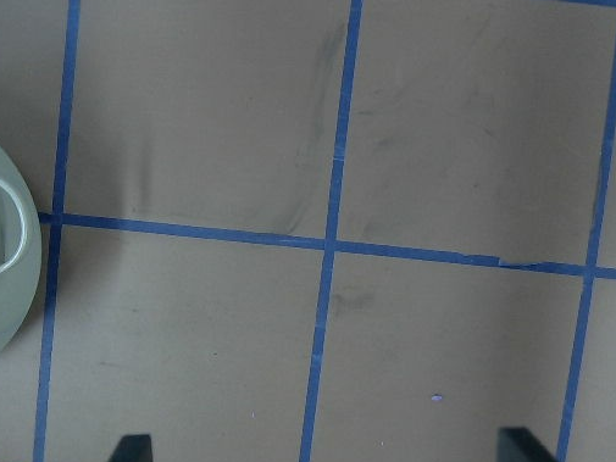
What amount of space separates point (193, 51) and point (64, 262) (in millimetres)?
218

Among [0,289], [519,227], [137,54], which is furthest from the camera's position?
[519,227]

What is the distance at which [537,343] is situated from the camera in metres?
0.523

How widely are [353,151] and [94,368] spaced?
303 millimetres

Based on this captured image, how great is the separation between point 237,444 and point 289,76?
13.18 inches

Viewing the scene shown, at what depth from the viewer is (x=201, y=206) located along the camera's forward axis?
0.495 m

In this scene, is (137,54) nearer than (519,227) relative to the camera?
Yes

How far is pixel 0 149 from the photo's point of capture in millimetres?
446

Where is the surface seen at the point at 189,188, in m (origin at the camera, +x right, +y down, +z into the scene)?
(-0.104, -0.038, 0.493)

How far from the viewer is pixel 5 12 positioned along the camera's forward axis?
47.2 cm

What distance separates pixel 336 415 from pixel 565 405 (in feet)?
0.695

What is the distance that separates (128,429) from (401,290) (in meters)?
0.279

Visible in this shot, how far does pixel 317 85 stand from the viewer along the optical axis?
493 millimetres

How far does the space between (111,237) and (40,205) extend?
2.66 inches

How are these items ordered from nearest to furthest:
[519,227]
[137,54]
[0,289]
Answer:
[0,289] < [137,54] < [519,227]

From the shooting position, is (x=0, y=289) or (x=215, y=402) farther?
(x=215, y=402)

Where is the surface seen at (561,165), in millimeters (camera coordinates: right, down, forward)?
(225, -59, 512)

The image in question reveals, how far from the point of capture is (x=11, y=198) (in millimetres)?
414

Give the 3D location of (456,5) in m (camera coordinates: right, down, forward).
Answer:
(0.129, -0.196, 0.495)

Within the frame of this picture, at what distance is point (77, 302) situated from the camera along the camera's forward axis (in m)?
0.495

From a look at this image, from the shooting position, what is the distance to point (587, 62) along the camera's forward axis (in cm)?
50.6

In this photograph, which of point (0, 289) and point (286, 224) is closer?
point (0, 289)

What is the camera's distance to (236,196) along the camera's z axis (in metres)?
0.496
